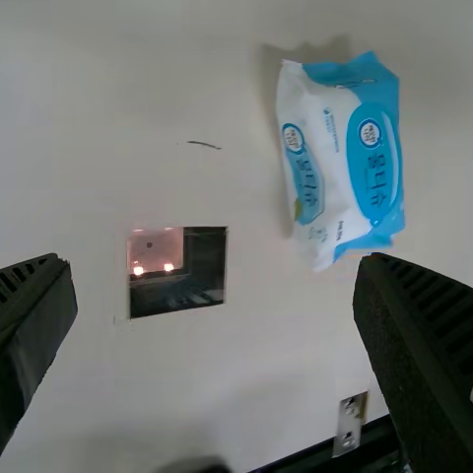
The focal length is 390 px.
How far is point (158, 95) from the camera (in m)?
0.233
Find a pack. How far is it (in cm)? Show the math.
Pixel: (345, 163)
Endpoints: (333, 63), (351, 251)
Size in the image = √((351 - 333)² + (251 - 63)²) = 189 px
Actual size ≈ 13.0 cm
Distance = focal length · actual size / size in the image = 390 · 13.0 / 189 = 26.8 cm
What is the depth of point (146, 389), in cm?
26.7
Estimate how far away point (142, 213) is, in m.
0.242
